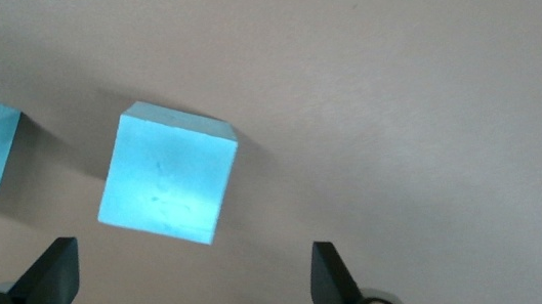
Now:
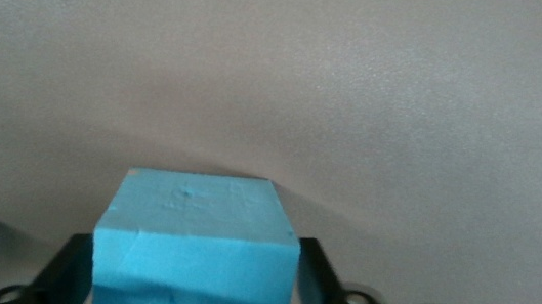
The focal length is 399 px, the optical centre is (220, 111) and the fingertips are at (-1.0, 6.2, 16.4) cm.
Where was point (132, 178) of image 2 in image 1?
[139, 104]
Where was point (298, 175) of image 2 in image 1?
[247, 122]
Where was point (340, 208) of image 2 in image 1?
[273, 149]
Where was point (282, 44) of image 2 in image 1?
[245, 33]
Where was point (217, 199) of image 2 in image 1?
[192, 121]
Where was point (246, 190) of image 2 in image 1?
[211, 122]
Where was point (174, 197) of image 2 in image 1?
[165, 115]
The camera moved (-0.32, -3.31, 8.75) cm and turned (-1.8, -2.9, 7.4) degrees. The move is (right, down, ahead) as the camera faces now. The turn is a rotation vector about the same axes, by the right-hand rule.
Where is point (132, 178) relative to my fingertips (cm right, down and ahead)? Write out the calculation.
Same point in image 1: (139, 104)
Lens distortion: small
With the camera's turn undone = (139, 104) rotated by (1.8, 2.9, -7.4) degrees = (159, 101)
Parallax in y = 101 - 178 = -77 px
Pixels from centre = 101 - 111 = -10 px
Depth = (focal length * move down - pixels from centre * move ahead) / parallax = (399 * (-3.31) - (-10) * 8.75) / (-77) = (-1320.69 - (-87.5)) / (-77) = -1233.19 / (-77) = 16.0 cm
Right of the camera = (x - centre x) * depth / focal length = (132 - 220) * 16.0 / 399 = -3.5 cm
Down from the camera = (y - centre y) * depth / focal length = (178 - 111) * 16.0 / 399 = 2.7 cm
From the fingertips = (right, down, depth) - fingertips = (-3.5, 2.7, 16.0) - (-1.0, 6.2, 16.4) = (-2.5, -3.5, -0.4) cm
Between the fingers? no
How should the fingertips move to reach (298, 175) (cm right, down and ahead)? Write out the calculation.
Same point in image 1: (247, 122)
Lens distortion: small
With the camera's turn undone = (247, 122) rotated by (1.8, 2.9, -7.4) degrees = (268, 105)
Parallax in y = 105 - 175 = -70 px
Pixels from centre = 105 - 111 = -6 px
Depth = (focal length * move down - pixels from centre * move ahead) / parallax = (399 * (-3.31) - (-6) * 8.75) / (-70) = (-1320.69 - (-52.5)) / (-70) = -1268.19 / (-70) = 18.1 cm
Right of the camera = (x - centre x) * depth / focal length = (298 - 220) * 18.1 / 399 = 3.5 cm
Down from the camera = (y - centre y) * depth / focal length = (175 - 111) * 18.1 / 399 = 2.9 cm
From the fingertips = (right, down, depth) - fingertips = (3.5, 2.9, 18.1) - (-1.0, 6.2, 16.4) = (4.5, -3.3, 1.7) cm
Between the fingers? no
